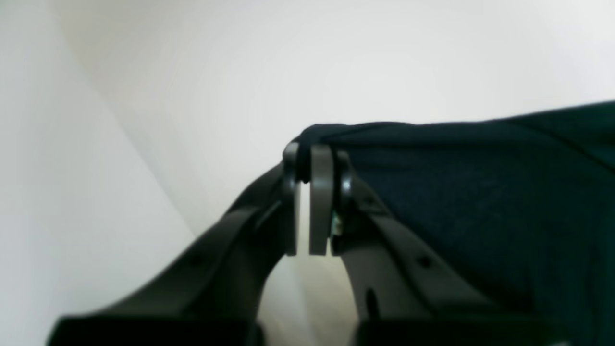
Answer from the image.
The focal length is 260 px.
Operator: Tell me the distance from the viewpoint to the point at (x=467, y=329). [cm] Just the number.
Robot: 3.9
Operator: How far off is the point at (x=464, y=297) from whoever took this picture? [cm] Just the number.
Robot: 5.3
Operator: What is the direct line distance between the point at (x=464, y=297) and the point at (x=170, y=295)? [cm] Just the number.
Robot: 6.0
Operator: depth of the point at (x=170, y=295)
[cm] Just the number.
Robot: 5.3
